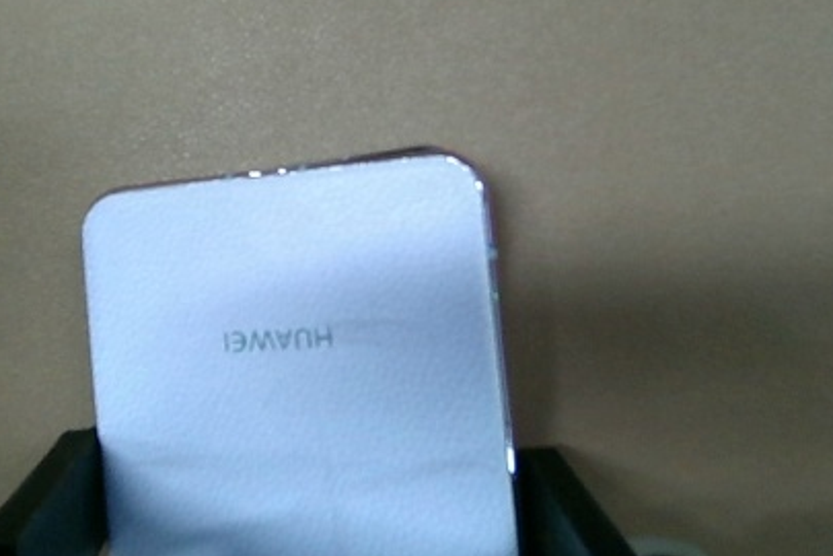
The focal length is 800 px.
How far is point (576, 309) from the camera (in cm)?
14.6
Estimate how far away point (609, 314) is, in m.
0.145
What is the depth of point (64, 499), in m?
0.130
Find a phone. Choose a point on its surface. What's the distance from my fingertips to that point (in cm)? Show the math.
Where the fingertips would meet: at (323, 464), depth ≈ 16.4 cm
Phone: at (303, 427), depth ≈ 13.7 cm
Forward = object depth − fingertip depth = 13.7 − 16.4 = -2.7 cm
Right of the fingertips ≈ -0.2 cm
Down from the fingertips ≈ -1.6 cm
Total distance = √(forward² + right² + down²) = √((-2.7)² + (-0.2)² + (-1.6)²) = 3.1 cm
